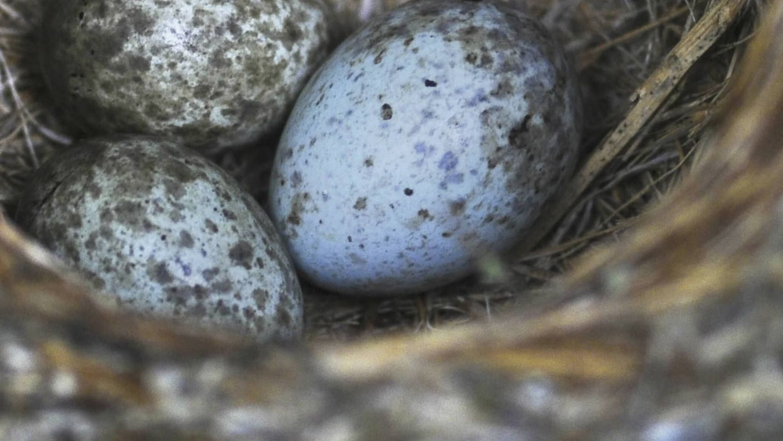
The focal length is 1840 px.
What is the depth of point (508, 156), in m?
0.112
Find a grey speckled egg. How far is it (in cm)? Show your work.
Position in the image: (425, 146)
Edge pixels: (297, 262), (550, 34)
Apparent size = √((550 − 297)² + (262 − 34)²) = 341 px
True size ≈ 2.1 cm
Distance = focal length × true size ÷ apparent size = 1840 × 2.1 ÷ 341 = 11.3 cm
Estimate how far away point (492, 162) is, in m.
0.112
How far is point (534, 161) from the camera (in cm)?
11.3
